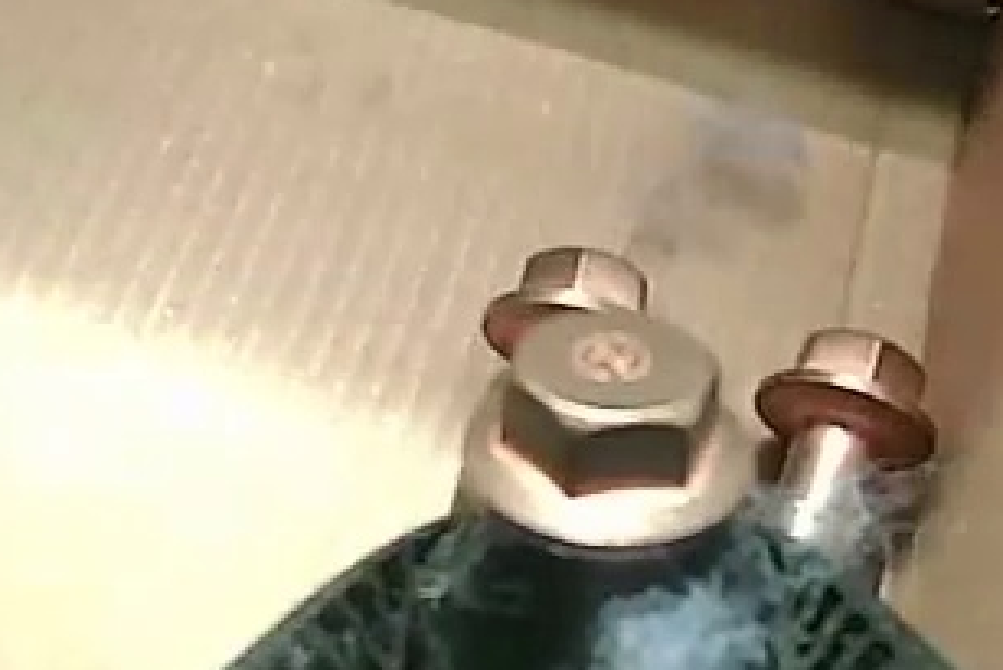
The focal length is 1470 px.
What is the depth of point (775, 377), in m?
0.162
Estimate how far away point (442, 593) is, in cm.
11.0
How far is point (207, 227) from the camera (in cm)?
17.6
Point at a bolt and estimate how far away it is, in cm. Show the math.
Pixel: (560, 279)
Endpoints: (486, 317), (631, 267)
Apparent size = √((631 − 486)² + (317 − 267)²) = 153 px
Physical size ≈ 1.8 cm
Distance = focal length × physical size / apparent size = 1470 × 1.8 / 153 = 17.3 cm
